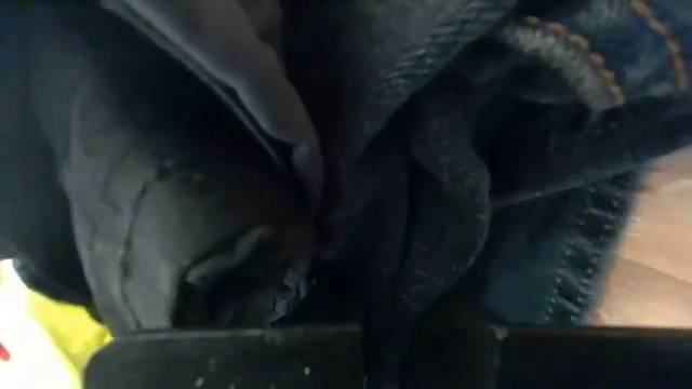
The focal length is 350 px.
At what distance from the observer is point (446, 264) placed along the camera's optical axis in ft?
0.25

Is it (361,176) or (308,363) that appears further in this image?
(361,176)

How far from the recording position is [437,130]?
75mm

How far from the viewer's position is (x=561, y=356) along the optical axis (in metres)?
0.04

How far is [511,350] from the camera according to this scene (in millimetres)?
40

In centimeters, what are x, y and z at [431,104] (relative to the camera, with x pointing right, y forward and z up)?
(1.9, 7.5, 1.9)

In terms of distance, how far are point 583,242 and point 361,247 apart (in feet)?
0.22

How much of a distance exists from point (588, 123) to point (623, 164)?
12 mm

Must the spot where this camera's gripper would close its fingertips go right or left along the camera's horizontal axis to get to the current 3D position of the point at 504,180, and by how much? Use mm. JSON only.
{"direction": "right", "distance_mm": 30}

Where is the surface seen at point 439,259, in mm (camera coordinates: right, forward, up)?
(21, 77, -14)

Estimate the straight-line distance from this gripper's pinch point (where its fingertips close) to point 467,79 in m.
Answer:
0.06

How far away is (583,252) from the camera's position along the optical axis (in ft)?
0.32

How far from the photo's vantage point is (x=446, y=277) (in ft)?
0.25

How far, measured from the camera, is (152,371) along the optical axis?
0.120ft

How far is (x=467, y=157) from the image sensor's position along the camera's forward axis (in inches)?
2.93

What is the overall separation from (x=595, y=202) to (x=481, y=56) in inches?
2.15

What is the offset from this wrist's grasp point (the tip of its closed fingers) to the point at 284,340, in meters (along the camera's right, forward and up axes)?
(-0.016, -0.074, 0.004)

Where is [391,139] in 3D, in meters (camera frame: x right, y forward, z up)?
(0.011, 0.077, 0.012)

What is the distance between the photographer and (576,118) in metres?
0.08

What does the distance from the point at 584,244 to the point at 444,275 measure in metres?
0.05

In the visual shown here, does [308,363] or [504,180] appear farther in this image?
[504,180]

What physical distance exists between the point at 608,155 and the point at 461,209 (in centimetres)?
3.8

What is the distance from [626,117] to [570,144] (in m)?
0.01

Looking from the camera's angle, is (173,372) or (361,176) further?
(361,176)
